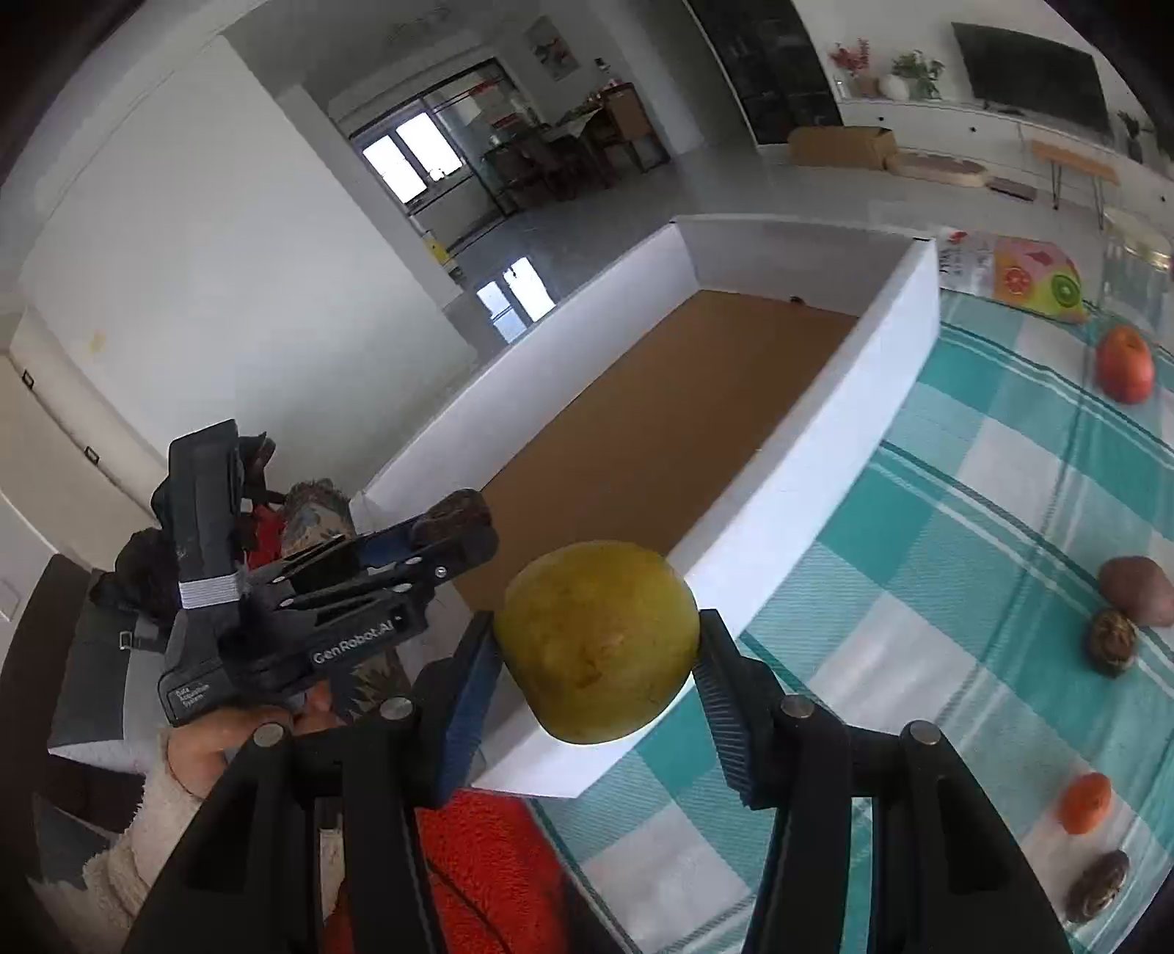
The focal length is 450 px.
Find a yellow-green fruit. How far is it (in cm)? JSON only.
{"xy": [598, 640], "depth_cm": 9.3}
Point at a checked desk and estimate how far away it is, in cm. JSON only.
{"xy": [954, 587], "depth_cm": 20.2}
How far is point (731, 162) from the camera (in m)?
2.533
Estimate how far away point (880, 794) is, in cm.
5.5
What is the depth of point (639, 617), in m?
0.097
